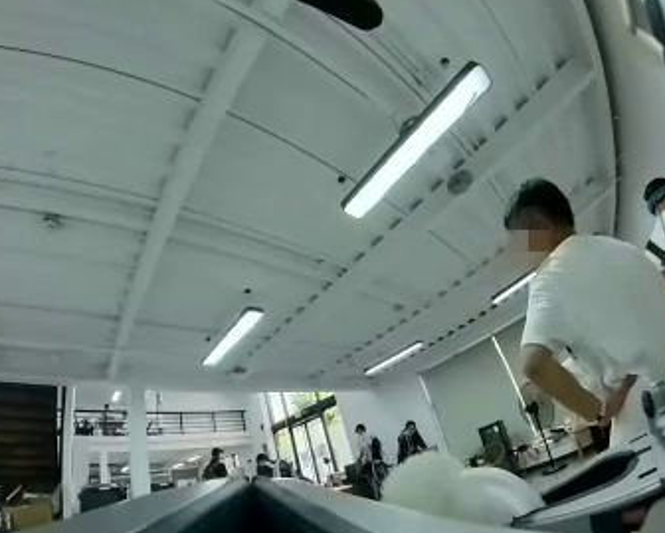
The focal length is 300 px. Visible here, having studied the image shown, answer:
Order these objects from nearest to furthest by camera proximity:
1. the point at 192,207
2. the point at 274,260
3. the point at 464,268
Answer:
the point at 192,207, the point at 274,260, the point at 464,268

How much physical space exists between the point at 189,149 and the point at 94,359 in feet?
10.026

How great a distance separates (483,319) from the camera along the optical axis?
18.326ft

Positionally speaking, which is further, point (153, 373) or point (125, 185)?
point (153, 373)

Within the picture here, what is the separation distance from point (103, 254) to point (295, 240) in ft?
5.193

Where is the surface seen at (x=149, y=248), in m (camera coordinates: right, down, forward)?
(-1.285, -0.173, 1.888)

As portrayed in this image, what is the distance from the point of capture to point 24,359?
7.227 ft

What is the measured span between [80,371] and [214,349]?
6.307 feet

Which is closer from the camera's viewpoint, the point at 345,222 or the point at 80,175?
the point at 80,175

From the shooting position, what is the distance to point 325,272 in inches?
120.43

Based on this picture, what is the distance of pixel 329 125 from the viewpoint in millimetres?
1886

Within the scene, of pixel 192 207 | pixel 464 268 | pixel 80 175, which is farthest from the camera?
pixel 464 268

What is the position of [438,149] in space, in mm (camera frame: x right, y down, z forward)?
(819, -891, 2332)

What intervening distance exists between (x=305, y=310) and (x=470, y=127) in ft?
7.801

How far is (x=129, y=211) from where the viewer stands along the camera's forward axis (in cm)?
174.7

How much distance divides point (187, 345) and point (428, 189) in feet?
10.300

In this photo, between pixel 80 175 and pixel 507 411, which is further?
pixel 507 411

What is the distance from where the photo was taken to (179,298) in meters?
2.596

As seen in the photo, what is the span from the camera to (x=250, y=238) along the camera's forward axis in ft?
7.780

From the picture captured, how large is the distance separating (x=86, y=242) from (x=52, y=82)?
1169 millimetres

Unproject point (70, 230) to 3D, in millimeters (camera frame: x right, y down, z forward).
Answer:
(-1802, -345, 1614)

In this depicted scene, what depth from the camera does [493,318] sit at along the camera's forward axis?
5504 millimetres

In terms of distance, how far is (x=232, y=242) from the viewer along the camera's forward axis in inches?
91.71
